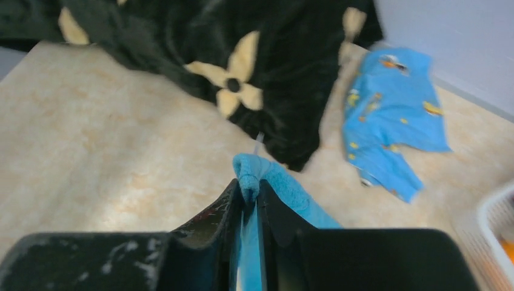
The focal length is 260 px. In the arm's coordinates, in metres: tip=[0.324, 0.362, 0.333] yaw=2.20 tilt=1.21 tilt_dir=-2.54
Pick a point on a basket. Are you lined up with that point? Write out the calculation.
Basket: pixel (479, 227)
Spot straight below the gripper: (241, 221)
Error right in the picture ≈ 0.331 m
Error up in the picture ≈ -0.014 m
Picture right, in the arm's axes = (cos(yaw), sin(yaw)) = (cos(2.20), sin(2.20)) = (-0.589, 0.808)
Picture up, in the arm's axes = (-sin(yaw), cos(yaw)) = (-0.808, -0.589)
Move = error right · picture right + error up · picture up = 0.331 · (-0.589, 0.808) + (-0.014) · (-0.808, -0.589) = (-0.184, 0.276) m
Target = tip + move = (0.324, 0.362) + (-0.184, 0.276) = (0.140, 0.638) m
Distance to move = √((-0.184)² + 0.276²) = 0.332 m
Lined up (within 0.02 m)? 0.332 ≥ 0.02, so no
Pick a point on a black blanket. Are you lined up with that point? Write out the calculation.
Black blanket: pixel (246, 51)
Spot straight below the gripper: (241, 221)
Error right in the picture ≈ 0.001 m
Error up in the picture ≈ 0.205 m
Picture right, in the arm's axes = (cos(yaw), sin(yaw)) = (cos(2.20), sin(2.20)) = (-0.589, 0.808)
Picture up, in the arm's axes = (-sin(yaw), cos(yaw)) = (-0.808, -0.589)
Move = error right · picture right + error up · picture up = 0.001 · (-0.589, 0.808) + 0.205 · (-0.808, -0.589) = (-0.166, -0.120) m
Target = tip + move = (0.324, 0.362) + (-0.166, -0.120) = (0.158, 0.242) m
Distance to move = √((-0.166)² + (-0.120)²) = 0.205 m
Lined up (within 0.02 m)? 0.205 ≥ 0.02, so no
